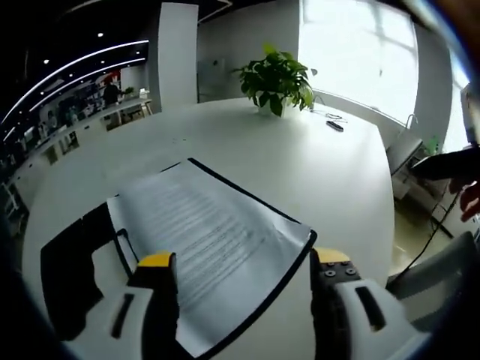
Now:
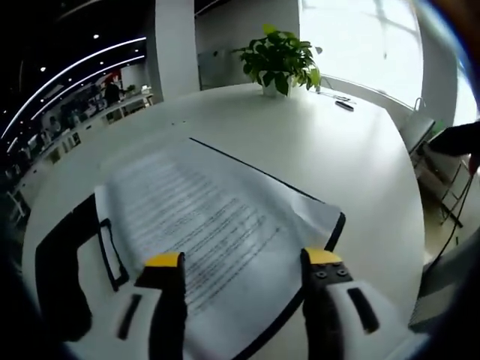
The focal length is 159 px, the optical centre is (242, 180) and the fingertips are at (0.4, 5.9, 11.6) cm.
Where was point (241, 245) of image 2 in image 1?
[234, 252]
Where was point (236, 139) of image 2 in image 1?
[232, 158]
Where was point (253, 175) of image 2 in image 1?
[245, 200]
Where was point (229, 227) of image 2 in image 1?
[226, 239]
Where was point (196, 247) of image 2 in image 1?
[199, 253]
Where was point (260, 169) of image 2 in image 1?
[251, 194]
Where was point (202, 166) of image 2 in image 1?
[203, 188]
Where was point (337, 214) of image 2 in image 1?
[310, 231]
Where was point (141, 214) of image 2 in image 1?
[154, 226]
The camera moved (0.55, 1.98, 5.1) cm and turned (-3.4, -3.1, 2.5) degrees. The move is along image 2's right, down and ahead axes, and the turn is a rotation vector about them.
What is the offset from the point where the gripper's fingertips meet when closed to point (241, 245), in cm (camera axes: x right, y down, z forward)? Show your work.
Same point in image 1: (234, 252)
Lens distortion: small
With the camera's turn undone = (234, 252) rotated by (3.4, 3.1, -2.5) degrees = (246, 241)
Shift in x = 246 − 241 = 5 px, too small to triangulate
Estimated depth ≈ 12.7 cm
Right of the camera ≈ -0.1 cm
Down from the camera ≈ 5.6 cm
From the fingertips = (right, down, depth) − fingertips = (-0.1, 5.6, 12.7) − (0.4, 5.9, 11.6) = (-0.5, -0.3, 1.1) cm
Between the fingers? maybe
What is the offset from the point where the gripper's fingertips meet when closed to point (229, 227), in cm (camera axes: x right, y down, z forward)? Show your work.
Same point in image 1: (226, 239)
Lens distortion: small
With the camera's turn undone = (226, 239) rotated by (3.4, 3.1, -2.5) degrees = (237, 229)
Shift in x = 237 − 229 = 8 px, too small to triangulate
Estimated depth ≈ 14.2 cm
Right of the camera ≈ -1.1 cm
Down from the camera ≈ 4.4 cm
From the fingertips = (right, down, depth) − fingertips = (-1.1, 4.4, 14.2) − (0.4, 5.9, 11.6) = (-1.5, -1.5, 2.6) cm
Between the fingers? no
